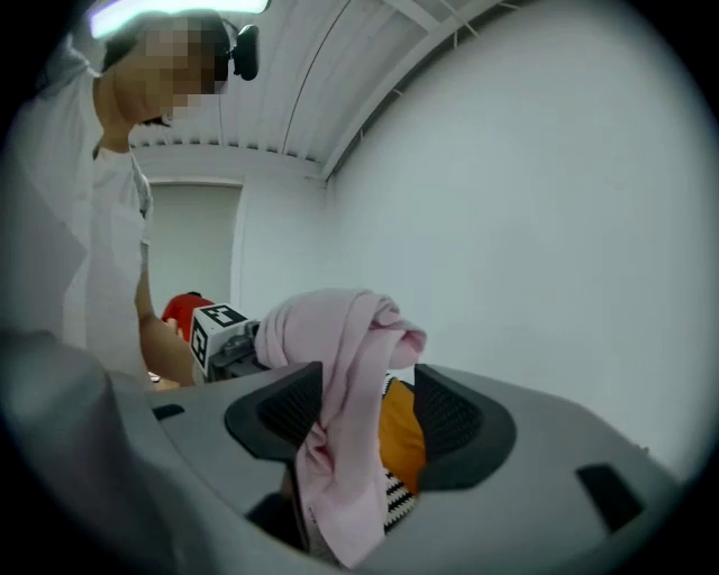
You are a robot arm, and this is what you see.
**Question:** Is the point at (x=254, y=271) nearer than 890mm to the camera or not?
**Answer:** No

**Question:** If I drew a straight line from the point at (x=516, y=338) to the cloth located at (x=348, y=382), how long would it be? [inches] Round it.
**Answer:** 24in

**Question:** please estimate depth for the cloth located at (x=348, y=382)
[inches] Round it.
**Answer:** 6in

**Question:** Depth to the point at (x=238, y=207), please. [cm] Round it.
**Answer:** 144cm

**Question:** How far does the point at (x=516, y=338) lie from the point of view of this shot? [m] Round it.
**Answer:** 0.44m

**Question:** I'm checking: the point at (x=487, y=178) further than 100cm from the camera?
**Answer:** No

